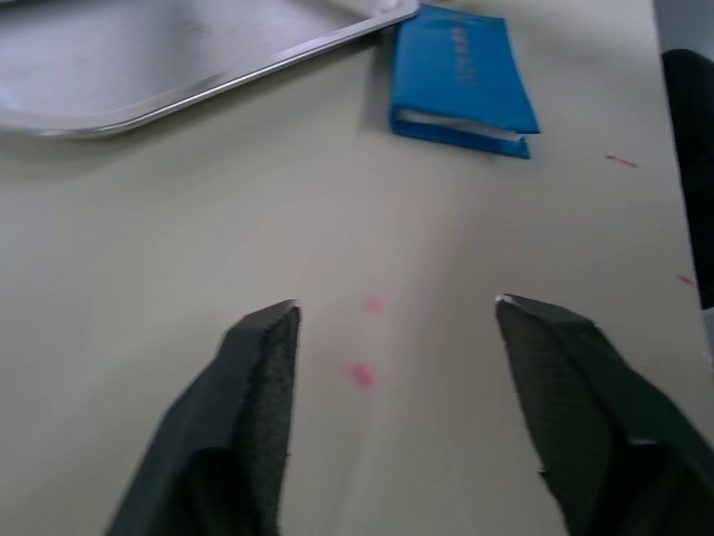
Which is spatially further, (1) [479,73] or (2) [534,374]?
(1) [479,73]

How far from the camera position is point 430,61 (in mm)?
276

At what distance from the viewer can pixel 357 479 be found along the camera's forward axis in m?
0.127

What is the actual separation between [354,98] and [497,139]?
0.294 ft

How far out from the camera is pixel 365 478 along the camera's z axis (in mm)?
127

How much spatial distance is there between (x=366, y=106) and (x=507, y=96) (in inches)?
3.35

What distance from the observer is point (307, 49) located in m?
0.273

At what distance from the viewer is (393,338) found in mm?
165

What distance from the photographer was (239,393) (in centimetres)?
6.2

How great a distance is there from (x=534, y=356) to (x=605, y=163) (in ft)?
0.794

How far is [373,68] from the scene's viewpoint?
0.978 ft

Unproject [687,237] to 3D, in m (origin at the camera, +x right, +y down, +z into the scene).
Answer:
(0.181, -0.018, 0.236)

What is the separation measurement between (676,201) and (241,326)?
0.917 feet

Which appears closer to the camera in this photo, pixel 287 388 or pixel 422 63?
pixel 287 388

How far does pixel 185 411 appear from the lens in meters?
0.062

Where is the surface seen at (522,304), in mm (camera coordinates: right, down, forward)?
(35, 7, 91)

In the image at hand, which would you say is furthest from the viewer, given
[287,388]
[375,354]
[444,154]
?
[444,154]

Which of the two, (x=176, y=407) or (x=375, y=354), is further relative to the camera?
(x=375, y=354)

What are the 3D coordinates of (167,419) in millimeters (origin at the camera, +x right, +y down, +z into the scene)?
(-27, 22, 63)

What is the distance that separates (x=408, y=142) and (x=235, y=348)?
208 millimetres

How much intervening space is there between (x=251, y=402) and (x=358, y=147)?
0.646 ft

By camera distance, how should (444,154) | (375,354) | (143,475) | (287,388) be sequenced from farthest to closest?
(444,154) → (375,354) → (287,388) → (143,475)

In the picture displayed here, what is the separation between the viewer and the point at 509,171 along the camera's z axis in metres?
0.253
